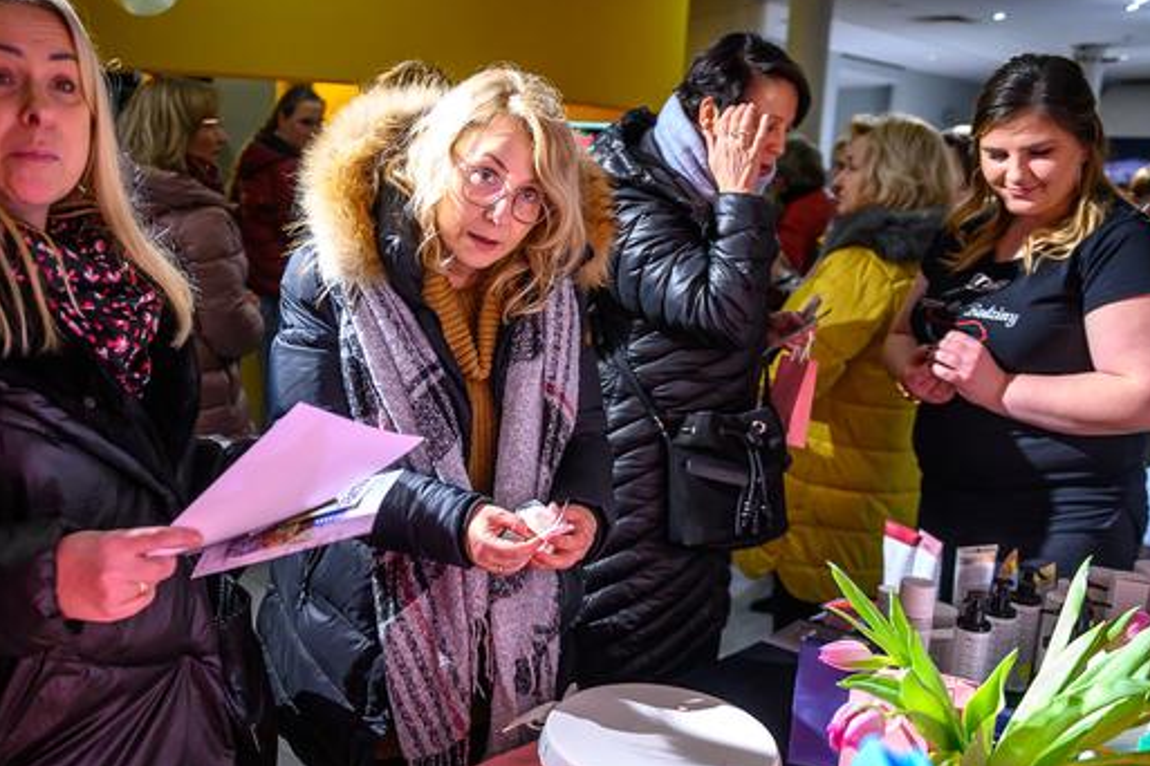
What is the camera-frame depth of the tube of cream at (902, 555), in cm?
154.9
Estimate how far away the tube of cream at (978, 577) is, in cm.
161.7
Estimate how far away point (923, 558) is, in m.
1.528
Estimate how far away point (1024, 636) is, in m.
1.635
